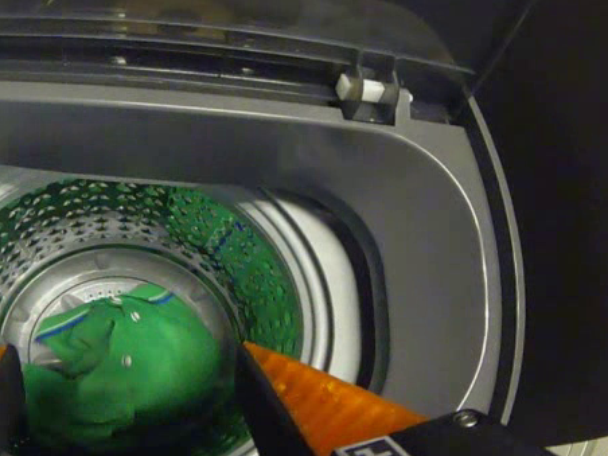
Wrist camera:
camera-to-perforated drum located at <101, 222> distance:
214mm
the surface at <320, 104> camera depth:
210mm
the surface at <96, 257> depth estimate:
214mm
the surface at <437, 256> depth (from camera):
217mm
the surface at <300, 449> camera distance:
98mm
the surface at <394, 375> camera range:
207mm
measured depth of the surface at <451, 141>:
230mm
